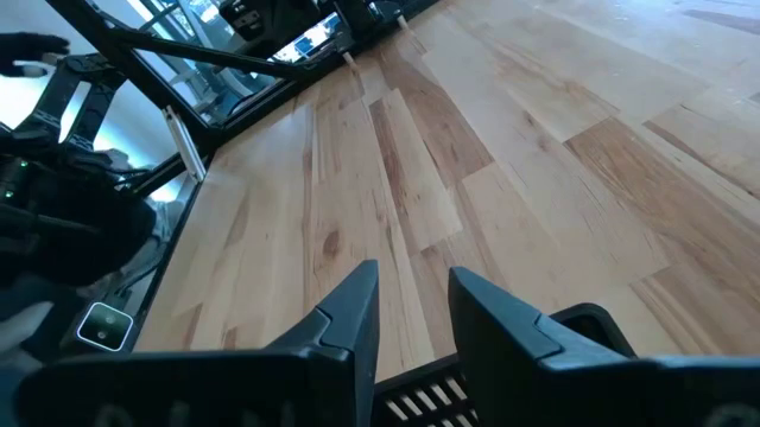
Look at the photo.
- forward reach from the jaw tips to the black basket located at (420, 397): 2.4 cm
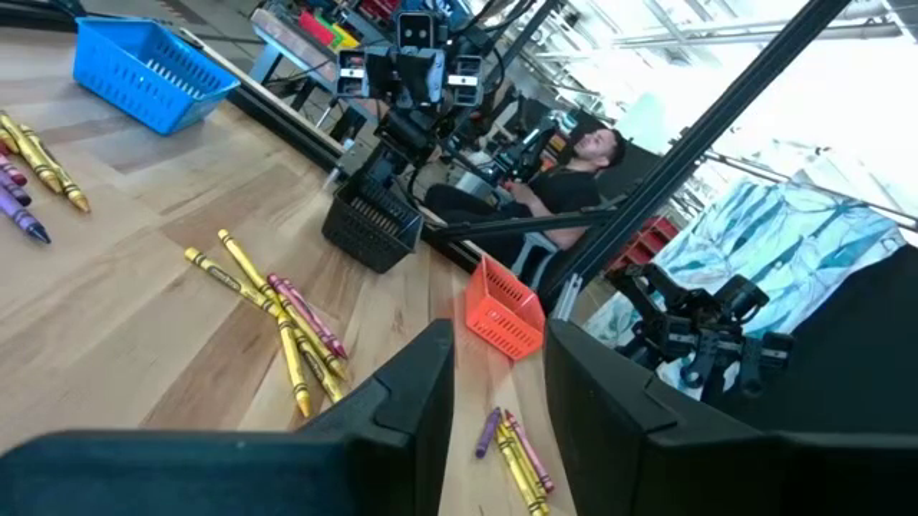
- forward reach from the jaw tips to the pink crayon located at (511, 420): 30.1 cm
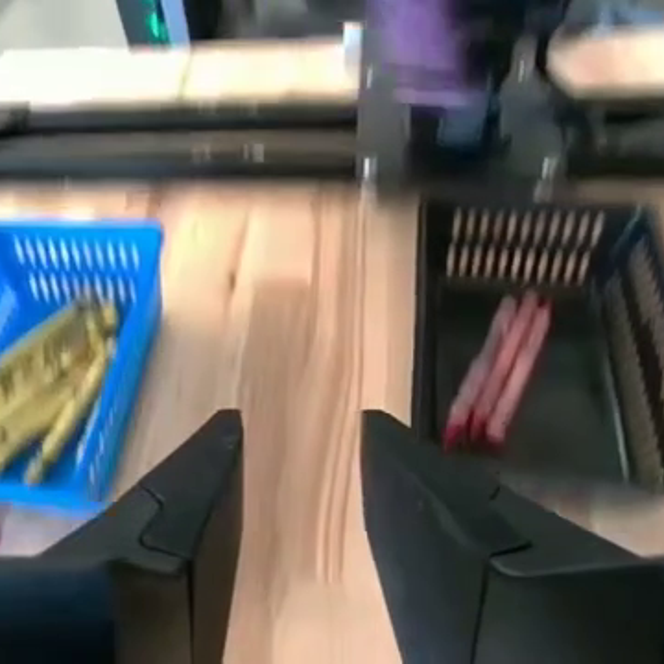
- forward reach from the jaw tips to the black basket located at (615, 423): 15.3 cm
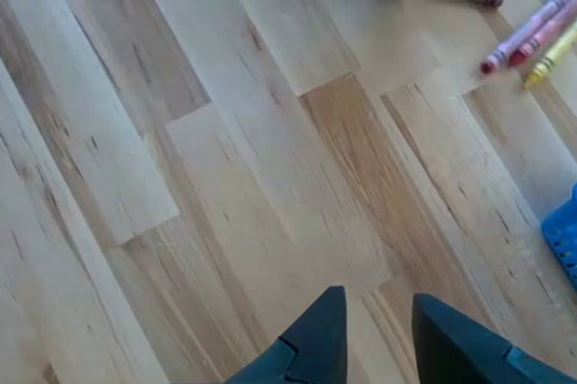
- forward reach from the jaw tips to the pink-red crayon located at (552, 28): 21.3 cm
